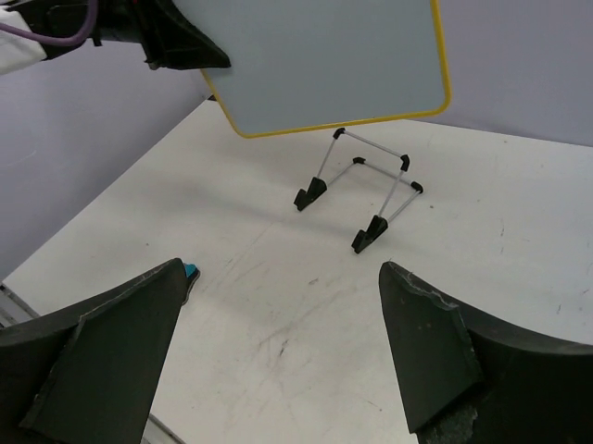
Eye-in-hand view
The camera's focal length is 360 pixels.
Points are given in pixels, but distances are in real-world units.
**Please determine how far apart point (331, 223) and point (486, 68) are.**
37.7cm.

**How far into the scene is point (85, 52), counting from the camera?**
79.3cm.

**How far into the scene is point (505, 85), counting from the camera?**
61.9cm.

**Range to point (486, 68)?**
61.6cm.

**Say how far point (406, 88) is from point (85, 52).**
75.9cm.

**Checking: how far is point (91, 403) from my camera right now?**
8.3cm.

